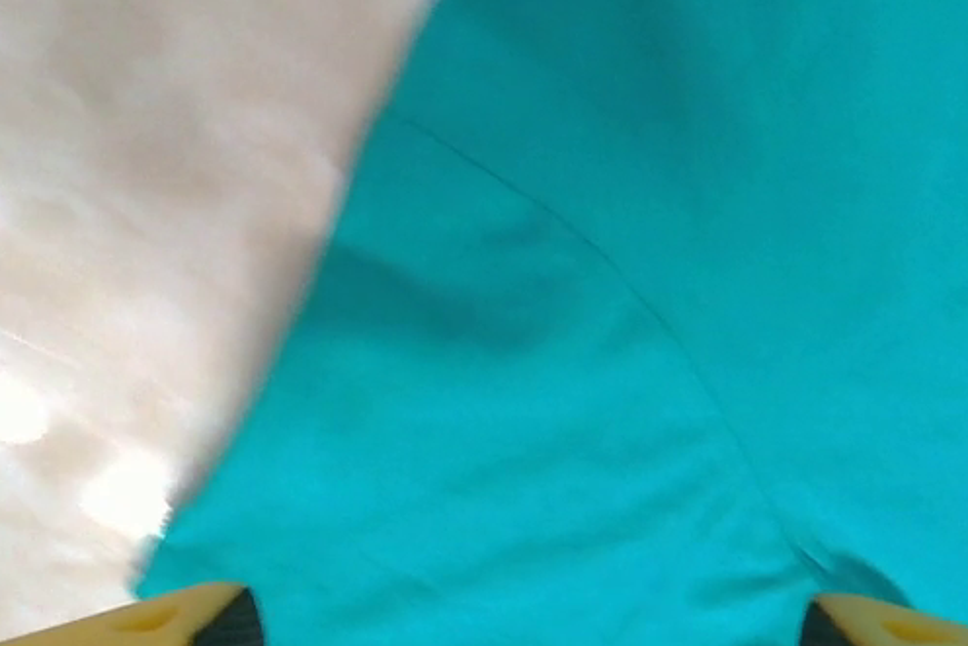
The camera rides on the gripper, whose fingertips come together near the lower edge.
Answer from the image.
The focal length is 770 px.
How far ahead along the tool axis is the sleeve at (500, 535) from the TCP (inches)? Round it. Still 3 in.
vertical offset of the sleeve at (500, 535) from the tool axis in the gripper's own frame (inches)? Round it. Go 2 in down.
